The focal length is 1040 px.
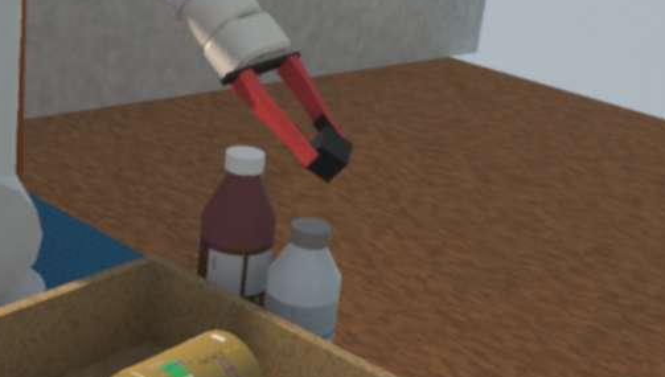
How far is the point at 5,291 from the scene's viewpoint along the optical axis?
815mm

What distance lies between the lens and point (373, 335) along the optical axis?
8.942 feet

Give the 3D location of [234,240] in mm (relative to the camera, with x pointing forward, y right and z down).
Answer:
(788, -75, 39)

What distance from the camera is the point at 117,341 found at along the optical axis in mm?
811

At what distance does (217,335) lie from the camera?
28.46 inches

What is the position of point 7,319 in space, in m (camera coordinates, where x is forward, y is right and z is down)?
(0.712, -0.225, 0.091)

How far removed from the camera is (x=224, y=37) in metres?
0.922

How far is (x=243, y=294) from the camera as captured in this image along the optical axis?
80.7cm

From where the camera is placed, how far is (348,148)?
0.936 m

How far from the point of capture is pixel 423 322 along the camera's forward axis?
111.42 inches

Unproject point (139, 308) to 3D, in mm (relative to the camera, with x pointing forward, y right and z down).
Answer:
(820, -153, 95)

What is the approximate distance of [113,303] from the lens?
79.3cm
